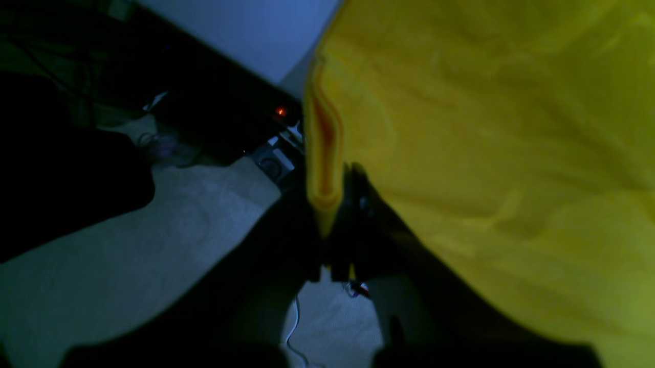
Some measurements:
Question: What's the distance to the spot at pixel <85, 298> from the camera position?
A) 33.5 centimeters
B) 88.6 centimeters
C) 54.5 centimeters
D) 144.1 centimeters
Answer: B

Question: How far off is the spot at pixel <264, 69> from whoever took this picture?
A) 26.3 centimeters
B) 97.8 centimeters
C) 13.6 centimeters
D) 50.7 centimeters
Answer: C

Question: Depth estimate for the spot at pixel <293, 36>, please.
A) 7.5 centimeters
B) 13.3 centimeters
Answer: B

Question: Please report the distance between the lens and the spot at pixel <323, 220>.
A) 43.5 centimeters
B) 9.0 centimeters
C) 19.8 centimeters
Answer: B

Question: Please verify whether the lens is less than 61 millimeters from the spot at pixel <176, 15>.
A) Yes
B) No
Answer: B

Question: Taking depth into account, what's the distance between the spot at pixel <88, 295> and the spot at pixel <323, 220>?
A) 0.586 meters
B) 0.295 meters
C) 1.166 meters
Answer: C

